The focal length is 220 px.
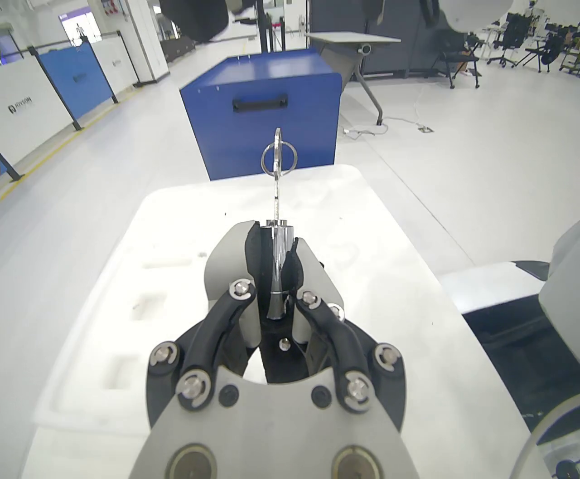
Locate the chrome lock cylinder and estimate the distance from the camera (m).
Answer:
[278, 267], 0.117 m

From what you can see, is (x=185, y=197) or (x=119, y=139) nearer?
(x=185, y=197)

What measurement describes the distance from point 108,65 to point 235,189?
18.244 feet

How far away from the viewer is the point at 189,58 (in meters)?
5.74

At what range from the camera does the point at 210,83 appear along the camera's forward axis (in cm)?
54.8

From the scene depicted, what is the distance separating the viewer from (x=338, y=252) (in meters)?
0.40

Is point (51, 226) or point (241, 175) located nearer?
point (241, 175)

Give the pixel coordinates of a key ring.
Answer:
(278, 158)

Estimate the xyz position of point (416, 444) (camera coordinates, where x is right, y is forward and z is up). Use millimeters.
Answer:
(145, 208, -209)

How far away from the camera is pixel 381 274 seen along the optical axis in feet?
1.18

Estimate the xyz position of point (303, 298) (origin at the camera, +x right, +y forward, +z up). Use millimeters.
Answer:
(11, 89, -22)

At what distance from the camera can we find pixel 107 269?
38.0cm

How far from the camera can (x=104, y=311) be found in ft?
1.05

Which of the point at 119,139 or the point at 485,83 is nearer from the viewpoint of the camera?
the point at 119,139

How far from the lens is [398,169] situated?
1676 mm

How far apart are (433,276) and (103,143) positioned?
3.60m

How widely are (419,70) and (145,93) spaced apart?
5.19 metres

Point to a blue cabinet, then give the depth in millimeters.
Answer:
[263, 113], 558 millimeters

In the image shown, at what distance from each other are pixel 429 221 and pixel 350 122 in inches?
64.17

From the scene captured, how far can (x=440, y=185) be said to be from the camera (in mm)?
1502
